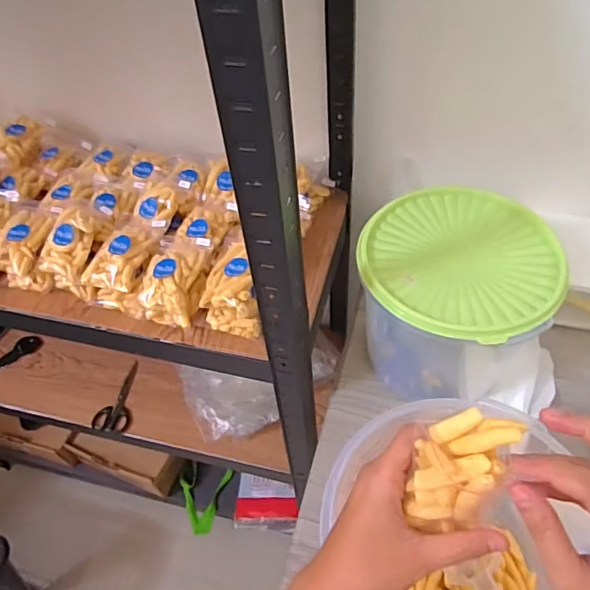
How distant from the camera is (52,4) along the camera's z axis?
82.3cm

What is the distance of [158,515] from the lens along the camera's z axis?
139.8 cm

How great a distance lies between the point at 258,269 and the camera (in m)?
0.450

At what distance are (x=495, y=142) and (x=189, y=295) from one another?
0.439 metres

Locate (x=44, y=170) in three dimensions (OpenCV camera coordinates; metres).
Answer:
(-0.366, -0.182, 0.743)

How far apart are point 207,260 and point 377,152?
282 mm

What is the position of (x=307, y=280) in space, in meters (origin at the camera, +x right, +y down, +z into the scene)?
(0.016, -0.019, 0.644)

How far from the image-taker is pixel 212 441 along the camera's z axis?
87.5 cm

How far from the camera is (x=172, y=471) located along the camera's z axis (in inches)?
47.87

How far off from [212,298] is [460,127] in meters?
0.391

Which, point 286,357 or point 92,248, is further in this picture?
point 92,248

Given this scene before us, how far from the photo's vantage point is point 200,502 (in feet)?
3.933

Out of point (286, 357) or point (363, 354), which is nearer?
point (286, 357)

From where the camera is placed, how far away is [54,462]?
4.095ft

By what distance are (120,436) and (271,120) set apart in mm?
774

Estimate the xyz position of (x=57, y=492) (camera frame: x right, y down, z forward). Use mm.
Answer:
(-694, 580, 1492)

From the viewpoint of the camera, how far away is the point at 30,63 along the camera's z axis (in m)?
0.860

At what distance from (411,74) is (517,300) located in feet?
1.054

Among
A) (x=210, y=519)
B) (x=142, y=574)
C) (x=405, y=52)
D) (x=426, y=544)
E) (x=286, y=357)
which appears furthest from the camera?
(x=142, y=574)

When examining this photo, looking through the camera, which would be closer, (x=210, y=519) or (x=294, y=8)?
(x=294, y=8)

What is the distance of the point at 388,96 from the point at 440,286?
0.283 m

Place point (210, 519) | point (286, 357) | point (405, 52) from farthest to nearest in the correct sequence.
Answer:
point (210, 519)
point (405, 52)
point (286, 357)

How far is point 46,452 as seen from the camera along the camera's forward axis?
1243 millimetres
